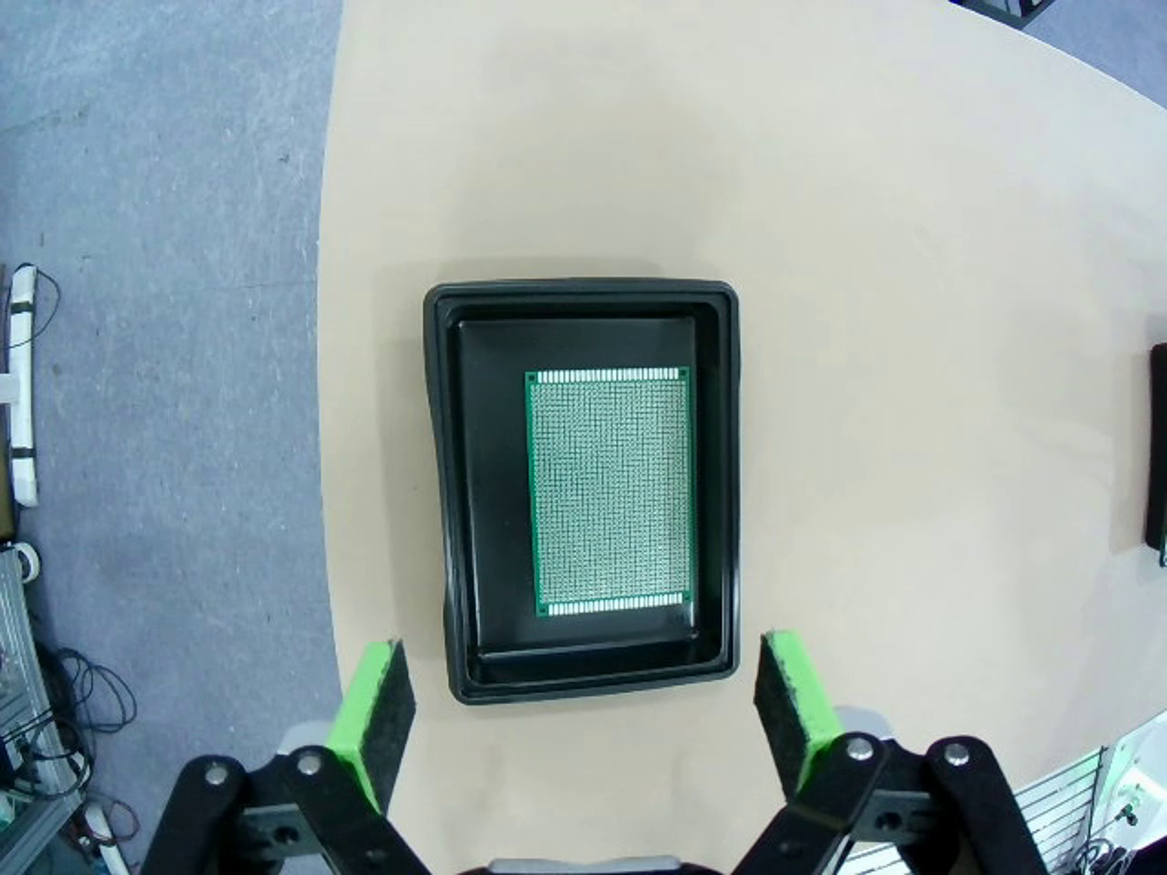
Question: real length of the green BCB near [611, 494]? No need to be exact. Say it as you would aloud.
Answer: Twelve centimetres

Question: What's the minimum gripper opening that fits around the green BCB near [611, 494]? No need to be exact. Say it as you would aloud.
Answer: Eight centimetres

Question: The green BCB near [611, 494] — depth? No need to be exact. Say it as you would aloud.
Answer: Thirty-two centimetres

